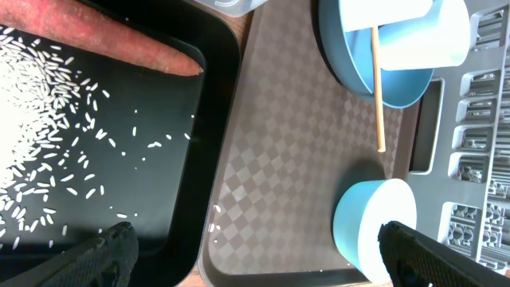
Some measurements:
If this photo were rotated 90 degrees clockwise, would the light blue cup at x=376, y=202 end up above or below the carrot?
a. above b. below

b. below

Which side edge, left or right, would the black tray at x=160, y=190 leave the frame through if it took the shortest horizontal path out?
a. left b. right

a. left

Pulling a string tight with the carrot as the anchor and the light blue cup as the far end, which way does it stretch in the image, right or left?
a. right b. left

a. right

Rebuilding this photo as paper cutout layers, should the light blue cup be placed in front of the carrot?
a. yes b. no

b. no

